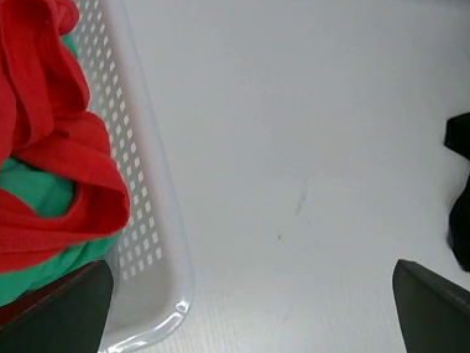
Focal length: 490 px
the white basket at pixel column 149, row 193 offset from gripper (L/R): Left by 0.066m
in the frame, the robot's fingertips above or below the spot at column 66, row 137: Below
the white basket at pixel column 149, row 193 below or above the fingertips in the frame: Above
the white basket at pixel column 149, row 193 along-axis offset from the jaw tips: 0.122m
